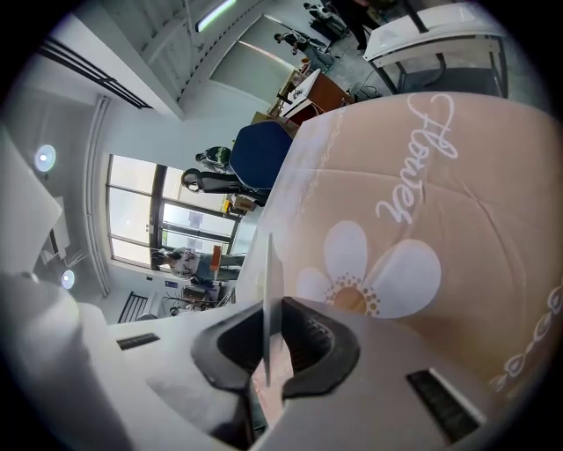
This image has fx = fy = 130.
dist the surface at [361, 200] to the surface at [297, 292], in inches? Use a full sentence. As the crow flies, the surface at [361, 200] to the surface at [297, 292] is 6.5 inches.
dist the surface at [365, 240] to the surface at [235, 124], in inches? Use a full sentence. As the crow flies, the surface at [365, 240] to the surface at [235, 124] is 147.8 inches.
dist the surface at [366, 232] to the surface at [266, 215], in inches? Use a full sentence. As the crow flies, the surface at [366, 232] to the surface at [266, 215] is 10.7 inches.
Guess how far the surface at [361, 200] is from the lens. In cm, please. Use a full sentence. The camera is separated from the surface at [361, 200] by 14.7 centimetres.
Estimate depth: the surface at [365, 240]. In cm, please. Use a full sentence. The camera sees the surface at [365, 240] at a depth of 13.4 centimetres.
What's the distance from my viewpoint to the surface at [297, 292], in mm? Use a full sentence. The distance between the lens and the surface at [297, 292] is 205 millimetres.
